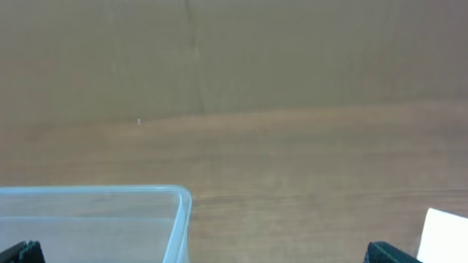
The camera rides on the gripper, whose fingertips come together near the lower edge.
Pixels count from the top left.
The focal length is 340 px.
<question>How long is a straight line from the fingertips to the container at [111, 230] in centimeters? A rough figure will do. Just the number.</question>
<answer>24</answer>
